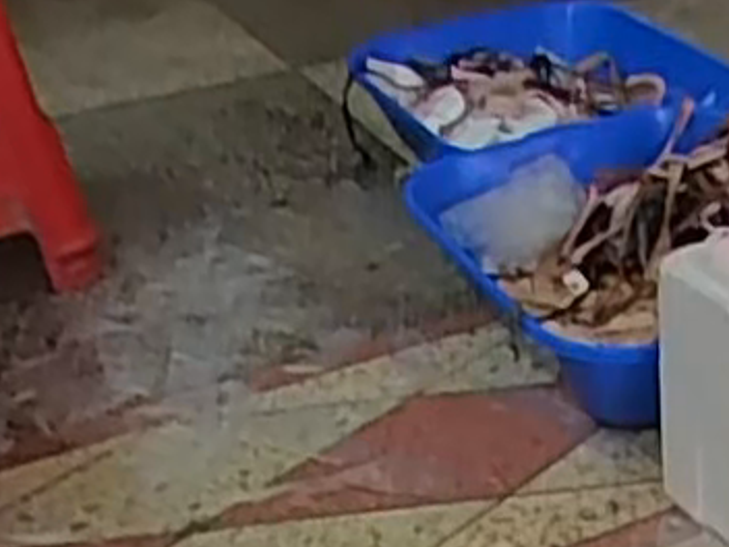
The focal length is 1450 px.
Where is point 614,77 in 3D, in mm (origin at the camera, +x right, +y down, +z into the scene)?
(416, -328, 2406)

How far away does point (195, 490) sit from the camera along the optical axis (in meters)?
1.655

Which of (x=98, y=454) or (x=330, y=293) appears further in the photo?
(x=330, y=293)

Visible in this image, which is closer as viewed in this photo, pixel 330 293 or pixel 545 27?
pixel 330 293

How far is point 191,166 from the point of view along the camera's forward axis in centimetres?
245.6

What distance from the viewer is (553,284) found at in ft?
6.130

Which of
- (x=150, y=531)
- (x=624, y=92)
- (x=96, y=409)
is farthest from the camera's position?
(x=624, y=92)

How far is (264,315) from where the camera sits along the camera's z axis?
199.1cm

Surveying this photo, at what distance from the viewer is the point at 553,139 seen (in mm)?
1951

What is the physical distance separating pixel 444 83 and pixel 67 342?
73.8 centimetres

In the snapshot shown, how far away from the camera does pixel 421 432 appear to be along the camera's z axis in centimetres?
166.9

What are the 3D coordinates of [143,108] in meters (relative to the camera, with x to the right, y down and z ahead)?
(-0.381, -0.288, 2.661)

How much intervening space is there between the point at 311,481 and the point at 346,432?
0.442 feet

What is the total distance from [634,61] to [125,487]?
117.0 cm

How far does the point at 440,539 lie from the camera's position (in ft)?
4.944

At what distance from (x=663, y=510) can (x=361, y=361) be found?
20.60 inches

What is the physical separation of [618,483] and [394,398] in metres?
0.341

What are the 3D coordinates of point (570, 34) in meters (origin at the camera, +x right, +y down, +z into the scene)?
(0.351, -0.408, 2.466)

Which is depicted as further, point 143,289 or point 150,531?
point 143,289

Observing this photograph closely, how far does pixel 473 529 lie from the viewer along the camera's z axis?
59.86 inches

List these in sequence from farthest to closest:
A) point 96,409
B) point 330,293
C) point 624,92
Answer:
point 624,92 → point 330,293 → point 96,409

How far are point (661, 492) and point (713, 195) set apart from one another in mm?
429

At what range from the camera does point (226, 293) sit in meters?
2.064
